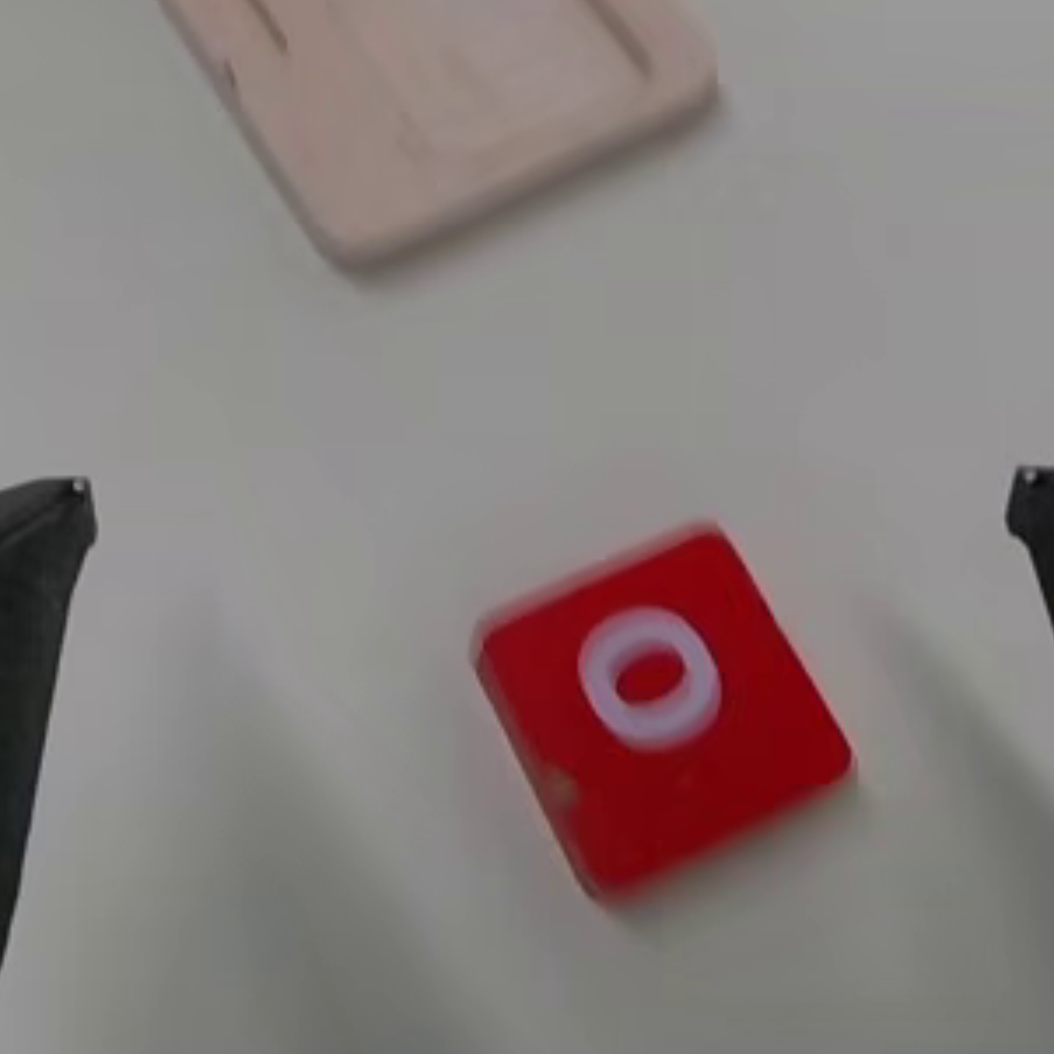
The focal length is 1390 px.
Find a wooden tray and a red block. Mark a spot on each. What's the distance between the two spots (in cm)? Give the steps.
Wooden tray: pixel (425, 26), depth ≈ 19.6 cm
Red block: pixel (667, 723), depth ≈ 14.9 cm
Difference in the image plane ≈ 9.1 cm
Depth difference = 19.6 - 14.9 = 4.7 cm
Straight-line distance = √(difference in the image plane² + depth difference²) = √(9.1² + 4.7²) = 10.2 cm
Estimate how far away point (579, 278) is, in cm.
18.4
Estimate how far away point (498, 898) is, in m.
0.15
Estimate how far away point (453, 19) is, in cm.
19.7
